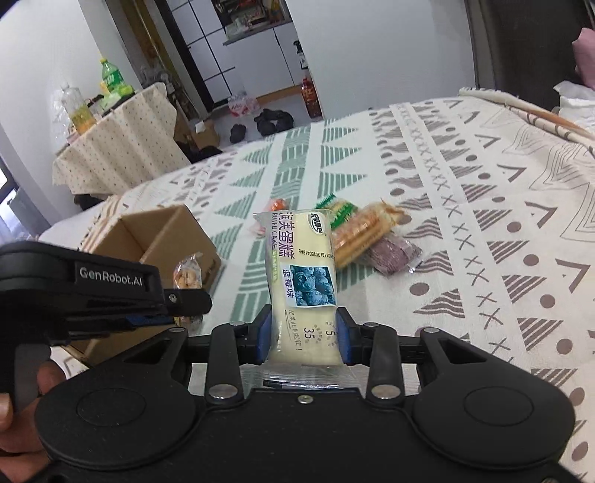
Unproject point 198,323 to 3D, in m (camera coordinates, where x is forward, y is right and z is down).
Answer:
(0.279, -0.116, 0.087)

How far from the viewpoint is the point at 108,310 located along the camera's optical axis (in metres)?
0.096

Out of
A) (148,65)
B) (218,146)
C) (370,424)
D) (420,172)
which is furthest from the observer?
(148,65)

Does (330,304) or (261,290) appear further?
(261,290)

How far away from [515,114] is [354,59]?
1136 mm

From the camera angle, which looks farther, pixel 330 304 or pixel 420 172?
pixel 420 172

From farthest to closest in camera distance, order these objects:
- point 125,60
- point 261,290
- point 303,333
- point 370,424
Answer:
point 125,60 > point 261,290 > point 303,333 > point 370,424

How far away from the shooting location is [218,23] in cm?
223.5

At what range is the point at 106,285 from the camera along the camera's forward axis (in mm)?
91

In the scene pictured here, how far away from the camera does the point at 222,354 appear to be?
72 mm

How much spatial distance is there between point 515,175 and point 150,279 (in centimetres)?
39.1

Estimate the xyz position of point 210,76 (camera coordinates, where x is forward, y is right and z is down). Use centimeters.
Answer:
(272.4, -113.0, -199.3)

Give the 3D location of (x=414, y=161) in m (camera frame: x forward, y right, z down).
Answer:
(0.360, 0.155, -0.117)

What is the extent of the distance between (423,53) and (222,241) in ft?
4.683

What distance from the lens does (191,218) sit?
289mm

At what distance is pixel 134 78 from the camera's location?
138.5 centimetres

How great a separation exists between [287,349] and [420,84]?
5.172ft

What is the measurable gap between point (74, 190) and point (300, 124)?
146.6 centimetres

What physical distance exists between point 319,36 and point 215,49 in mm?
2111

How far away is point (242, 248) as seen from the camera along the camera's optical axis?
35.3cm

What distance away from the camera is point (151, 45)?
2237 mm

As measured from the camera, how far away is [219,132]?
2274 mm
